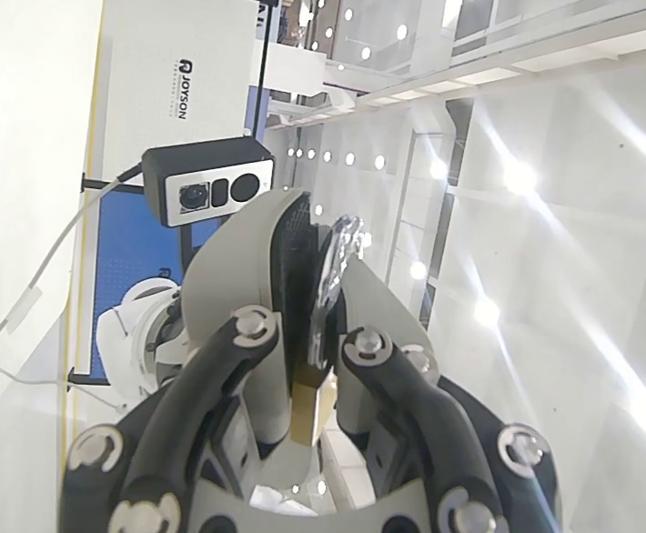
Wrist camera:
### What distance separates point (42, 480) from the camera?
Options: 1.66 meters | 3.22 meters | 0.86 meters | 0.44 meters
3.22 meters

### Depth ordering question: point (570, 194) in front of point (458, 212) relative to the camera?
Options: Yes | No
Yes

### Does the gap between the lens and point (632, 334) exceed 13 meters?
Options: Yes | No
No

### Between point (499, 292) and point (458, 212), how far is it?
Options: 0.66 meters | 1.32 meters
1.32 meters

